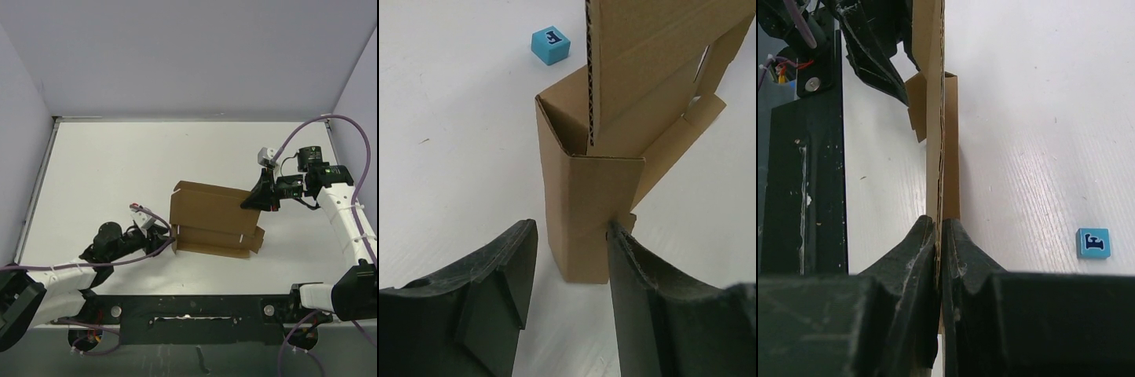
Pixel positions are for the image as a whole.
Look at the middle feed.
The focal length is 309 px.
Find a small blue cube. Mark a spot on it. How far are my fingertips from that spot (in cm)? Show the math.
Where the fingertips would meet: pixel (570, 224), depth ≈ 15.0 cm
Small blue cube: pixel (550, 45), depth ≈ 30.5 cm
Ahead = object depth − fingertip depth = 30.5 − 15.0 = 15.5 cm
Right of the fingertips ≈ -2.5 cm
Down from the fingertips ≈ -16.1 cm
Total distance = √(ahead² + right² + down²) = √(15.5² + (-2.5)² + (-16.1)²) = 22.5 cm
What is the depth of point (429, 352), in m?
0.050
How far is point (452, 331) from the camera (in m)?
0.055
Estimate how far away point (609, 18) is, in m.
0.092
